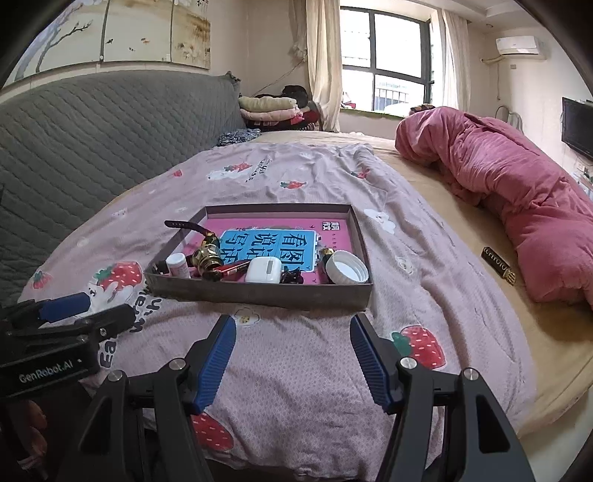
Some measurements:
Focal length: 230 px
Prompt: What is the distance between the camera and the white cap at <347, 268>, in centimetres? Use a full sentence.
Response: The range from the camera to the white cap at <347, 268> is 26.3 centimetres.

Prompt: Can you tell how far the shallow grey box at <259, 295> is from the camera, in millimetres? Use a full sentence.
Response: The camera sees the shallow grey box at <259, 295> at a depth of 259 millimetres.

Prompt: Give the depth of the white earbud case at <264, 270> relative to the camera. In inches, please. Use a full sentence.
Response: The white earbud case at <264, 270> appears at a camera distance of 11.0 inches.

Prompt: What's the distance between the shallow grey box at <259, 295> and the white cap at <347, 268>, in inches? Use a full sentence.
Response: The straight-line distance between the shallow grey box at <259, 295> and the white cap at <347, 268> is 4.2 inches.

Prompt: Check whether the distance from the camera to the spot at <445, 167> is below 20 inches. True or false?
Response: False.

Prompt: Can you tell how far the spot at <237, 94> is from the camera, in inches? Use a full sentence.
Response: The camera is separated from the spot at <237, 94> by 58.9 inches.

